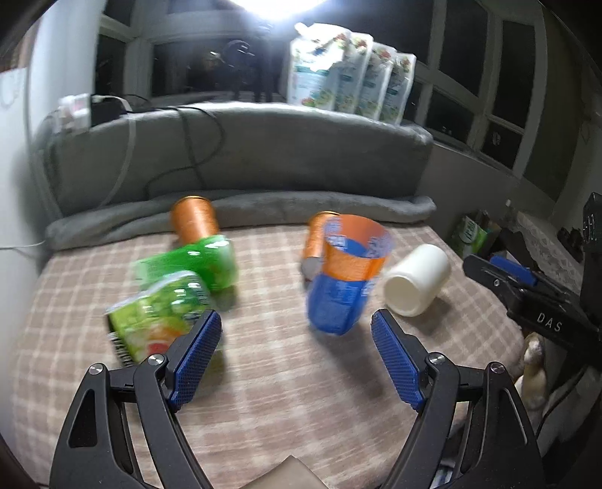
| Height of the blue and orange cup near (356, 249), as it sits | 4.7 inches. |
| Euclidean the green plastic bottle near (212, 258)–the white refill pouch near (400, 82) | 23.5 inches. |
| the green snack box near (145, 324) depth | 5.8 inches. |
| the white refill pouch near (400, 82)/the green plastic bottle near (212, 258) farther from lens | The white refill pouch. |
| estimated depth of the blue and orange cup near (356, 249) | 8.9 inches. |
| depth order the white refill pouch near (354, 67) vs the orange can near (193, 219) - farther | The white refill pouch. |
